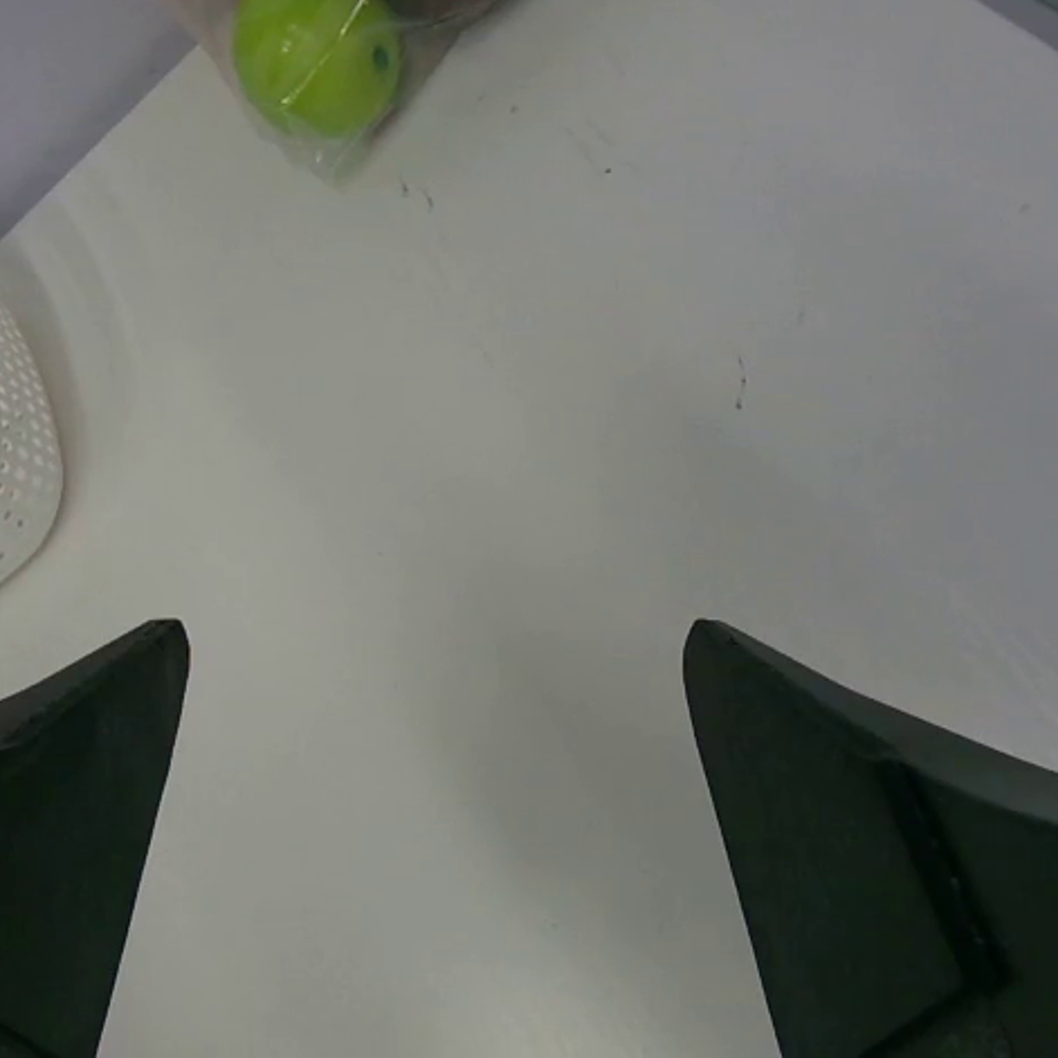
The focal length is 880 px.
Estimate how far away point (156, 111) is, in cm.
54.5
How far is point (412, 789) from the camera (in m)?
0.37
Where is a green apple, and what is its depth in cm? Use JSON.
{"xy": [315, 41], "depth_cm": 40.9}
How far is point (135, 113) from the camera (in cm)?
55.3
